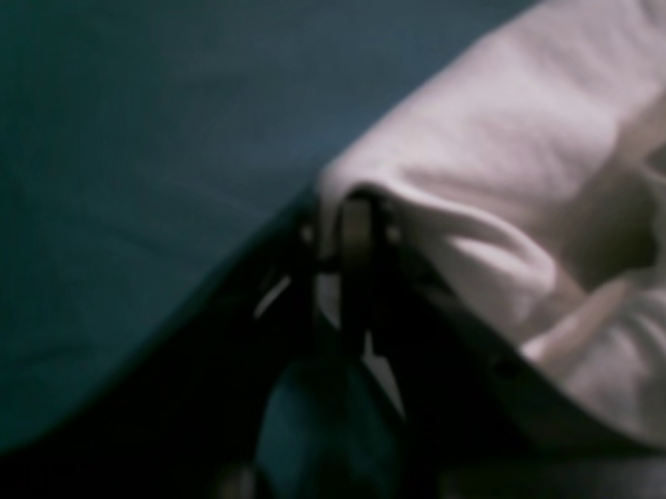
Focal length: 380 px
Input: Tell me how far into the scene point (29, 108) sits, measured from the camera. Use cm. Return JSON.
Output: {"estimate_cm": 12}
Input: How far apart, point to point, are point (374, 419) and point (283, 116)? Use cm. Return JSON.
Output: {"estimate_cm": 12}
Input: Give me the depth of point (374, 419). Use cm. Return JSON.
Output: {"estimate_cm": 14}
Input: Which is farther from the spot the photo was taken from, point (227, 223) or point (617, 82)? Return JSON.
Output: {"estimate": "point (617, 82)"}
